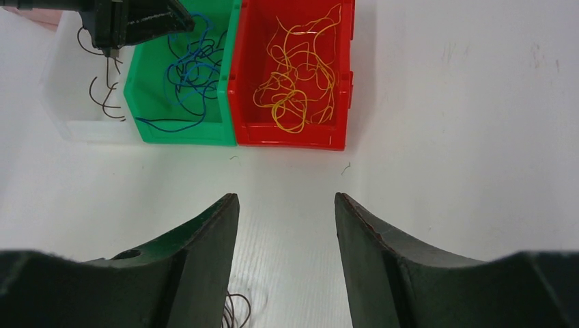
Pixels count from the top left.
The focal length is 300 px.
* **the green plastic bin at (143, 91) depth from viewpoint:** 0.339 meters
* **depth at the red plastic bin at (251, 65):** 0.336 meters
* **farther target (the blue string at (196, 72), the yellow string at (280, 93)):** the blue string
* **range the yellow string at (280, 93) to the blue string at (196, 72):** 0.137 meters
